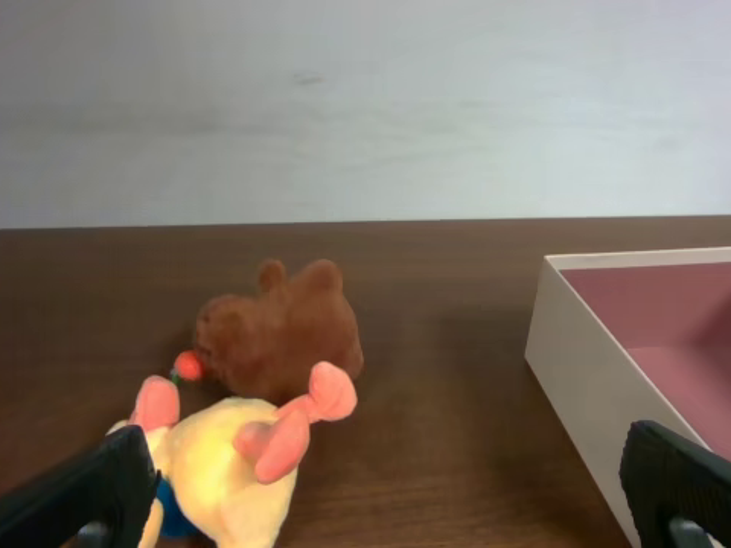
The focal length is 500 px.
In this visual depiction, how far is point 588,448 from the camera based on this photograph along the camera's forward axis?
0.956 feet

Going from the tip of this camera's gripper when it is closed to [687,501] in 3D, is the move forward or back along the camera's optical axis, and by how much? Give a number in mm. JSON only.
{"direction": "back", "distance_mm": 22}

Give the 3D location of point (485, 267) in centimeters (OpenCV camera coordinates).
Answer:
(12.8, -0.7, 52.3)

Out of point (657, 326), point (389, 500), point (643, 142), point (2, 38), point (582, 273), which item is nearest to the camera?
point (389, 500)

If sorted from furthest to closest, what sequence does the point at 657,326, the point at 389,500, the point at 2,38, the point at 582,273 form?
the point at 2,38, the point at 657,326, the point at 582,273, the point at 389,500

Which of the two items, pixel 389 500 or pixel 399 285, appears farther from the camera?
pixel 399 285

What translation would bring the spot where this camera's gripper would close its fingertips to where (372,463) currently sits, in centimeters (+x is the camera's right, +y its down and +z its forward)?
(0.0, 8.3, 21.0)

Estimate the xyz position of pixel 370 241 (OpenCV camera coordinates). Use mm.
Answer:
(7, -38, 580)

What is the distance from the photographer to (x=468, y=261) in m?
0.534

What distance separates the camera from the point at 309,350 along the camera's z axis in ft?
1.072

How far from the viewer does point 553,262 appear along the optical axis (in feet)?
1.128

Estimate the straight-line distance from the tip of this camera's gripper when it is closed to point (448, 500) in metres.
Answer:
0.214

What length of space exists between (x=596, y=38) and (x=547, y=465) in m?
0.473

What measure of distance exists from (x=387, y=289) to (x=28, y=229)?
0.451 meters

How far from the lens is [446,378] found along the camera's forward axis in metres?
0.371

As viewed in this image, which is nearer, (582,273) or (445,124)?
(582,273)

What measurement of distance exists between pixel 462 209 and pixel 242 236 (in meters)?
0.273

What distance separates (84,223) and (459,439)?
52.4cm

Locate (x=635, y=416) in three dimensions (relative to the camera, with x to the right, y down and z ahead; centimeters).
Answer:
(13.6, 7.2, 23.9)

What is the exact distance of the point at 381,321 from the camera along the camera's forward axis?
17.20 inches

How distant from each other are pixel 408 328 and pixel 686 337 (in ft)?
0.731

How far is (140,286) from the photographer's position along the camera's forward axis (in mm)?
493

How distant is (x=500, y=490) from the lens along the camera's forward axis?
0.935 ft

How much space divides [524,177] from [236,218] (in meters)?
0.362

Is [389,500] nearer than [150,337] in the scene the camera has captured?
Yes

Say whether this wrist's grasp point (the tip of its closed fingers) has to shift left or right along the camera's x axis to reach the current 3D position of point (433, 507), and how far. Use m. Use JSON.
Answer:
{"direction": "right", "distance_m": 0.034}

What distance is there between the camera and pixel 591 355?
0.288 m
